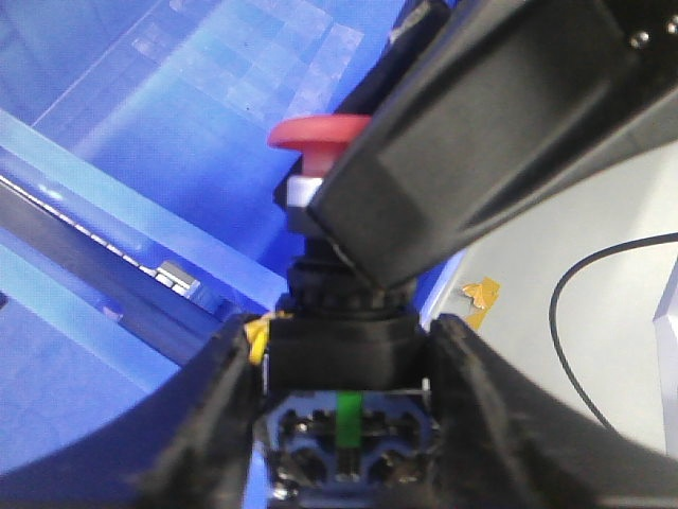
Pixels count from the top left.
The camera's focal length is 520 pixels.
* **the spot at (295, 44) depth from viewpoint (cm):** 48.2
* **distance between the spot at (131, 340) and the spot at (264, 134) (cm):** 25.9
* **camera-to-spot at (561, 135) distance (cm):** 9.8
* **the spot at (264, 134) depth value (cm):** 45.0
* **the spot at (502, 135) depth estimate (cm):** 9.8
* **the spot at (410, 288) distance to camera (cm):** 12.2
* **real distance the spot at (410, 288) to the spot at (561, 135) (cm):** 4.7
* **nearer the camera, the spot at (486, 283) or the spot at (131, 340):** spot at (131, 340)
